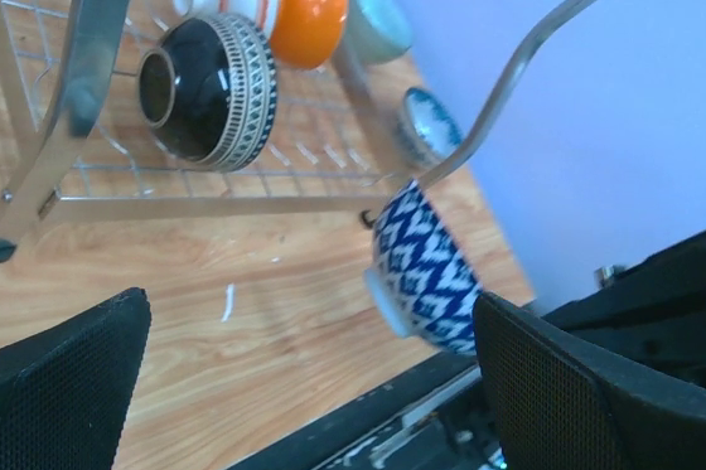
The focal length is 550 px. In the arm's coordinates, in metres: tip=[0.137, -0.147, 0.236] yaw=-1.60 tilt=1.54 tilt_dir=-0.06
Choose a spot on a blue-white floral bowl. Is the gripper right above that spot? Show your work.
Blue-white floral bowl: pixel (421, 280)
Spot straight below the gripper: (29, 466)
Error right in the picture ~ 0.117 m
Error up in the picture ~ 0.081 m
Picture right, in the arm's axes = (cos(yaw), sin(yaw)) = (cos(-1.60), sin(-1.60)) = (-0.029, -1.000)
Picture up, in the arm's axes = (-sin(yaw), cos(yaw)) = (1.000, -0.029)
Move = error right * picture right + error up * picture up = 0.117 * (-0.029, -1.000) + 0.081 * (1.000, -0.029) = (0.078, -0.119) m
New position = tip + move = (0.137, -0.147) + (0.078, -0.119) = (0.215, -0.266) m
Distance to move = sqrt(0.078**2 + (-0.119)**2) = 0.142 m
Lined up (within 0.02 m)? 0.142 >= 0.02, so no
